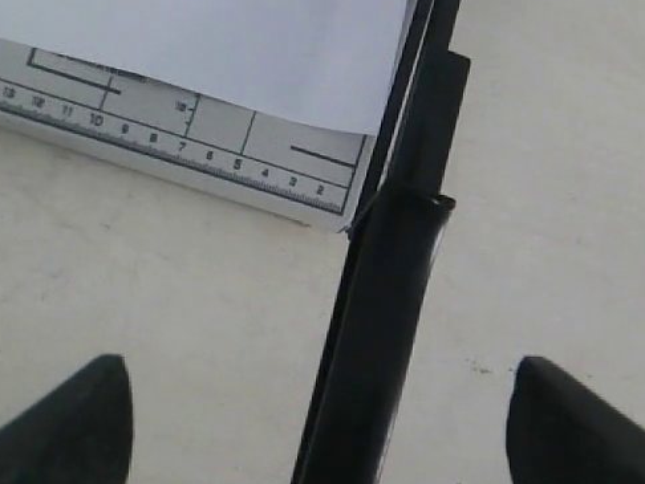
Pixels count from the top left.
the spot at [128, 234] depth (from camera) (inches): 10.2
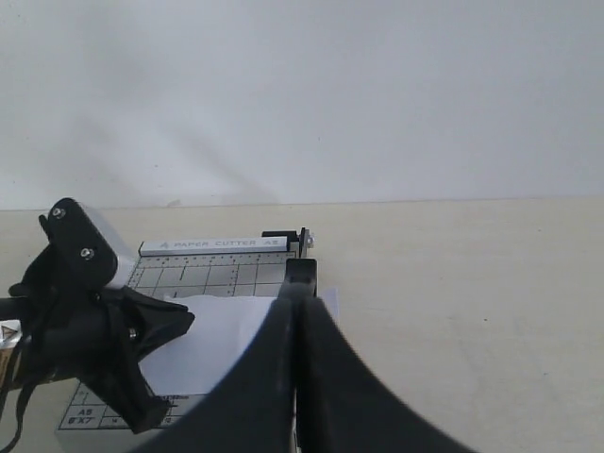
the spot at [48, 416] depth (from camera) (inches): 15.6
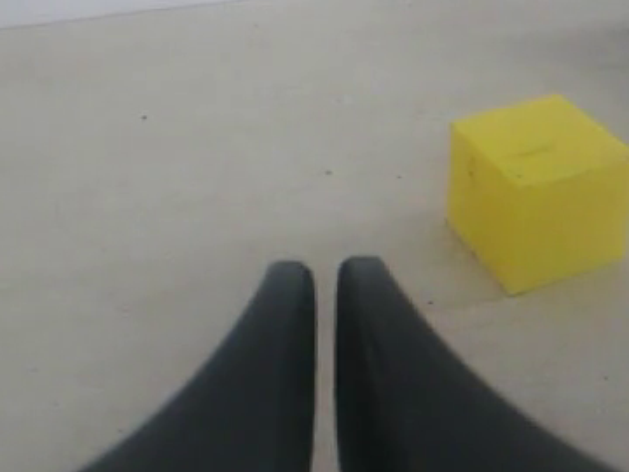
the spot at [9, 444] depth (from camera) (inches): 13.3
